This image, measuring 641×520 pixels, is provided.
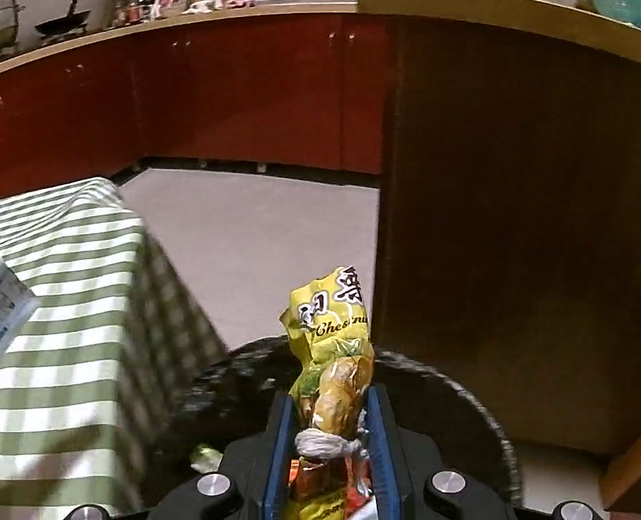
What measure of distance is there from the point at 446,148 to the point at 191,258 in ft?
3.524

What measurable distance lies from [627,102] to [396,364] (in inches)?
15.09

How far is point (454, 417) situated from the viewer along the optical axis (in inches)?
10.51

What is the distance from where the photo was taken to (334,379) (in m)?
0.108

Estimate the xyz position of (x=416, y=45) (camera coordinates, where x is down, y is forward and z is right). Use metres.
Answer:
(-0.238, 0.416, 0.102)

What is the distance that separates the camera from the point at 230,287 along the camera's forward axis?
4.055 ft

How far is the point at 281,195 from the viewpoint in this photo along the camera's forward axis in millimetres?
1733

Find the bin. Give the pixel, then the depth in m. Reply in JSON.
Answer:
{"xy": [489, 436], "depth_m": 0.236}

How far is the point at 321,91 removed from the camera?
156.5 cm

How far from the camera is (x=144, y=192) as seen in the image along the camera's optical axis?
71.65 inches

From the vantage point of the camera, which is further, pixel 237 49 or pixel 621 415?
pixel 237 49

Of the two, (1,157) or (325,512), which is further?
(1,157)

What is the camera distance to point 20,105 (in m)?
1.217

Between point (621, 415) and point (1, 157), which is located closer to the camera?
point (621, 415)

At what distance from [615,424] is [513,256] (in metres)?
0.411

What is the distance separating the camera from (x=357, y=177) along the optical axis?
1.796m

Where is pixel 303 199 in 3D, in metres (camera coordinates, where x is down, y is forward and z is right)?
(-0.245, 1.692, -0.066)

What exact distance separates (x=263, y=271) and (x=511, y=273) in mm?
888

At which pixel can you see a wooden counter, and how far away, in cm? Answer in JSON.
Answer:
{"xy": [564, 223], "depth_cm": 45.7}

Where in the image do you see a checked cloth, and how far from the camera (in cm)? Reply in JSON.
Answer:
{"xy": [82, 296], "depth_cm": 24.9}

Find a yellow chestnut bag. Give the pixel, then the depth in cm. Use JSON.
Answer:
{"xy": [332, 347], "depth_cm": 11.5}
